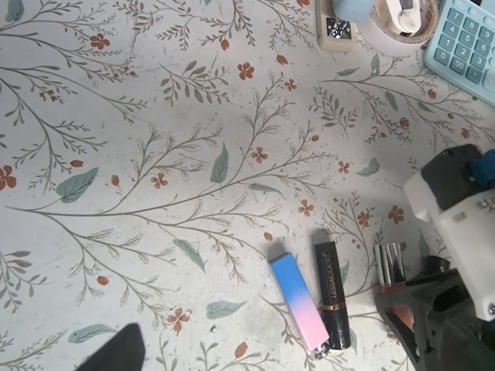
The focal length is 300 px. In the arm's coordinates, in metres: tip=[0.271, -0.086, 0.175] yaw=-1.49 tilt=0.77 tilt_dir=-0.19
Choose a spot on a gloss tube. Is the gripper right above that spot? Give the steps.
Gloss tube: pixel (299, 302)
Going straight down, the gripper lands at: (239, 287)
Error right in the picture ≈ 0.045 m
Error up in the picture ≈ -0.010 m
Picture right, in the arm's axes = (cos(yaw), sin(yaw)) = (cos(-1.49), sin(-1.49)) = (0.081, -0.997)
Picture up, in the arm's axes = (-sin(yaw), cos(yaw)) = (0.997, 0.081)
Move = error right × picture right + error up × picture up = 0.045 × (0.081, -0.997) + (-0.010) × (0.997, 0.081) = (-0.006, -0.046) m
Goal = tip + move = (0.271, -0.086) + (-0.006, -0.046) = (0.265, -0.132) m
Length of the move = √((-0.006)² + (-0.046)²) = 0.046 m
Lined up (within 0.02 m)? 0.046 ≥ 0.02, so no
